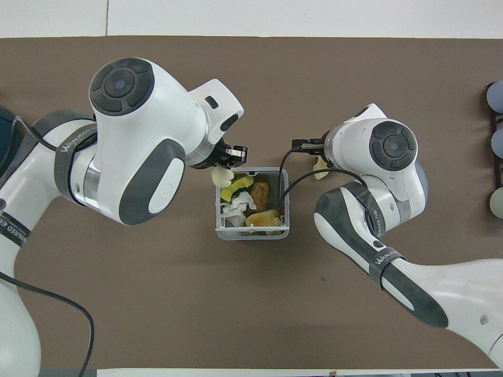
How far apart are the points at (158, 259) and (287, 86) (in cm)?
52.2
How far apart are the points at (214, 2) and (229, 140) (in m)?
0.36
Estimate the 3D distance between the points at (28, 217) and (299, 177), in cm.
57.5
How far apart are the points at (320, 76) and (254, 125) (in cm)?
20.4
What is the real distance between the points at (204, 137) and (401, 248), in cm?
59.1
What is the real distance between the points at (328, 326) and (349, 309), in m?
0.06
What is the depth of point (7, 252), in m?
0.39
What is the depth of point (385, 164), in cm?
51.0
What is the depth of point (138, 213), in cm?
39.3
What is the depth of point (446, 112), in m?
0.88
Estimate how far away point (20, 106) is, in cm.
88.3
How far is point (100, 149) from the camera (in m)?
0.37
